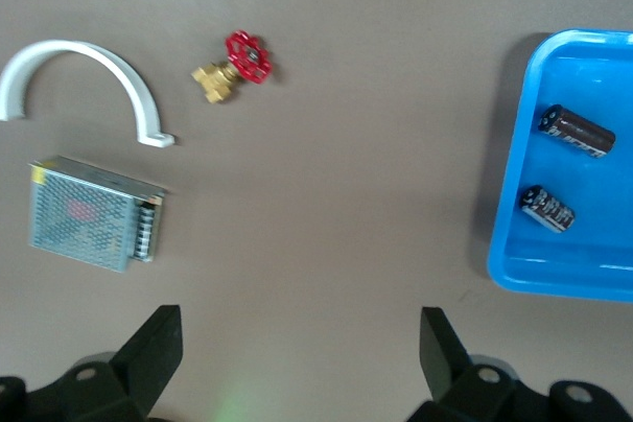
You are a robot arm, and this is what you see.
If this photo were flipped vertically, which side of the white curved bracket located at (20, 69) would the dark cylindrical electrolytic capacitor located at (560, 123) appear on, right or left?
Right

To nudge the white curved bracket located at (20, 69) with the gripper, which way should the gripper head, right or left, from the camera's view?
Left

If the camera pans steadily, which direction, left or right, keeps the dark cylindrical electrolytic capacitor located at (560, 123) in view the longest?
Right

